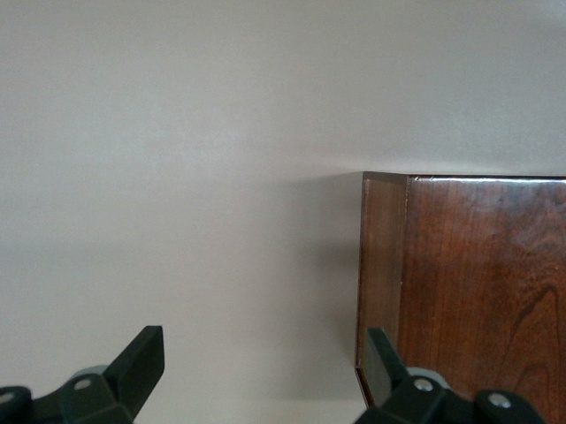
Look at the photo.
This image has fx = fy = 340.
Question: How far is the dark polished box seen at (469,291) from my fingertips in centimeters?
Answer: About 28.4 cm.

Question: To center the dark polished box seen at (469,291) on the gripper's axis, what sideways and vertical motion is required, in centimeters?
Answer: Right 20.4 cm, down 3.6 cm.

